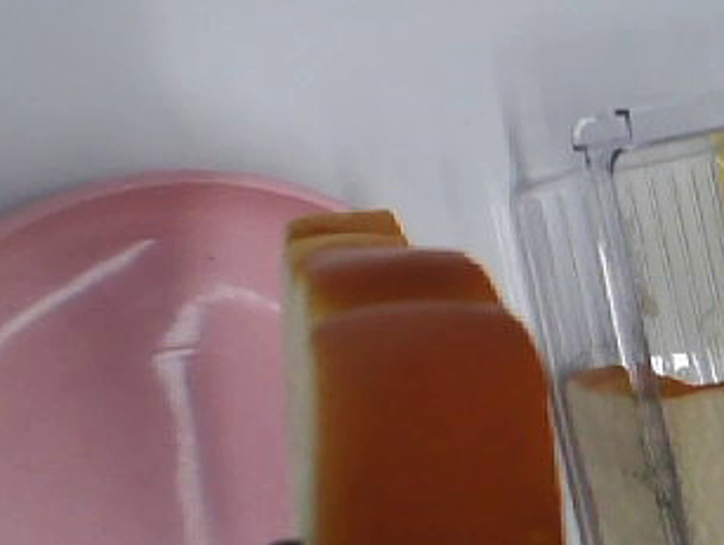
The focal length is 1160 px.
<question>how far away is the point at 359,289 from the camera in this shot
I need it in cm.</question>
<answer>10.3 cm</answer>
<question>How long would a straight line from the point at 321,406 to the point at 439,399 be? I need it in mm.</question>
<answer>8 mm</answer>
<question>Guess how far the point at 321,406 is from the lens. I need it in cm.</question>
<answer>8.2 cm</answer>
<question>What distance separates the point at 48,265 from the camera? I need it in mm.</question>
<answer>284 mm</answer>
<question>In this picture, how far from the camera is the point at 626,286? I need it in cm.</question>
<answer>34.7 cm</answer>
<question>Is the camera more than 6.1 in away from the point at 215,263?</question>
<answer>yes</answer>
